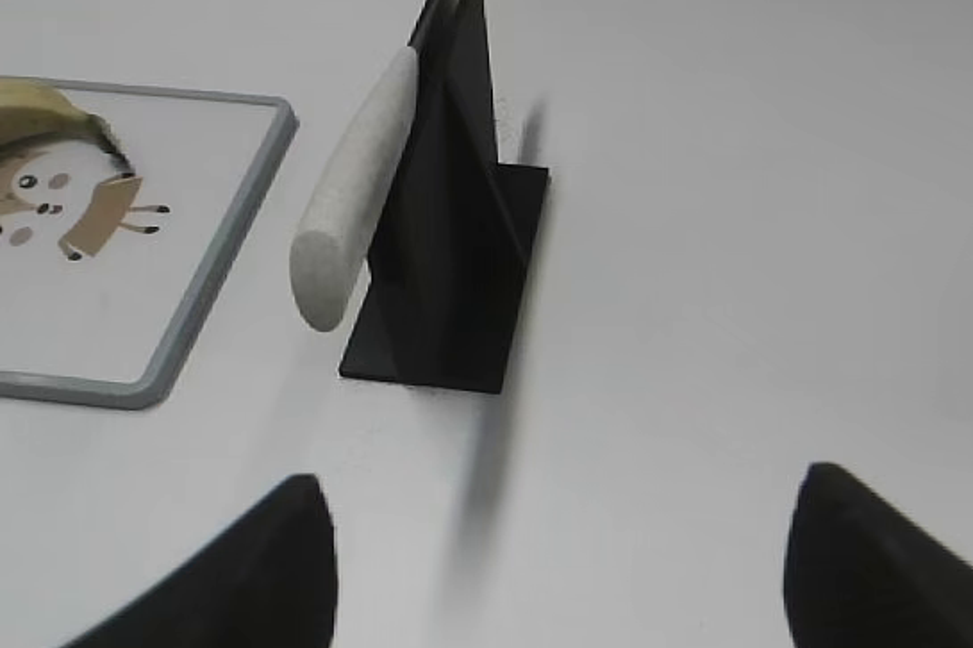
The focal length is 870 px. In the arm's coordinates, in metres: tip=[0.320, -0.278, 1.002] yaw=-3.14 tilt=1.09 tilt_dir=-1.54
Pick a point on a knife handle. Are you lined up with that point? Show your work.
Knife handle: pixel (347, 191)
Spot straight below the gripper: below the image
Gap right in the image ≈ -0.071 m
Gap up in the image ≈ 0.159 m
Image right, in the arm's axes = (cos(yaw), sin(yaw)) = (cos(-3.14), sin(-3.14)) = (-1.000, -0.002)
Image up, in the arm's axes = (-sin(yaw), cos(yaw)) = (0.002, -1.000)
Move = gap right × image right + gap up × image up = -0.071 × (-1.000, -0.002) + 0.159 × (0.002, -1.000) = (0.071, -0.159) m
Target = tip + move = (0.320, -0.278) + (0.071, -0.159) = (0.391, -0.437) m
Length of the move = √(0.071² + (-0.159)²) = 0.174 m
Lined up (within 0.02 m)? 0.174 ≥ 0.02, so no
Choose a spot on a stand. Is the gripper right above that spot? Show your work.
Stand: pixel (456, 229)
Spot straight below the gripper: below the image
Gap right in the image ≈ -0.056 m
Gap up in the image ≈ 0.243 m
Image right, in the arm's axes = (cos(yaw), sin(yaw)) = (cos(-3.14), sin(-3.14)) = (-1.000, -0.002)
Image up, in the arm's axes = (-sin(yaw), cos(yaw)) = (0.002, -1.000)
Move = gap right × image right + gap up × image up = -0.056 × (-1.000, -0.002) + 0.243 × (0.002, -1.000) = (0.056, -0.243) m
Target = tip + move = (0.320, -0.278) + (0.056, -0.243) = (0.376, -0.521) m
Length of the move = √(0.056² + (-0.243)²) = 0.249 m
Lined up (within 0.02 m)? 0.249 ≥ 0.02, so no
